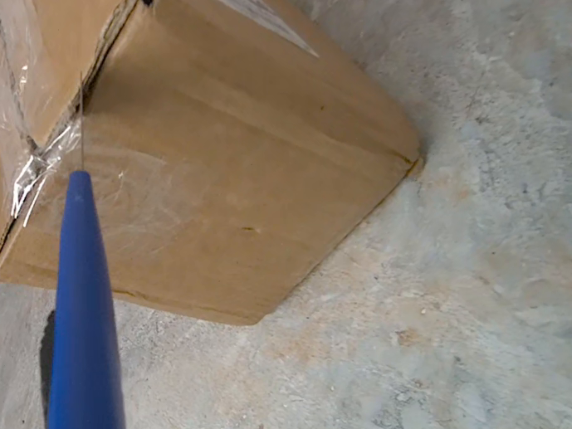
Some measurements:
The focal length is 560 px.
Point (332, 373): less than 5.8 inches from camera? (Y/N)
N
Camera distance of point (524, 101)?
About 10.4 inches
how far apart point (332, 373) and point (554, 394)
About 3.3 inches
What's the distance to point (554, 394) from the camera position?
About 9.2 inches
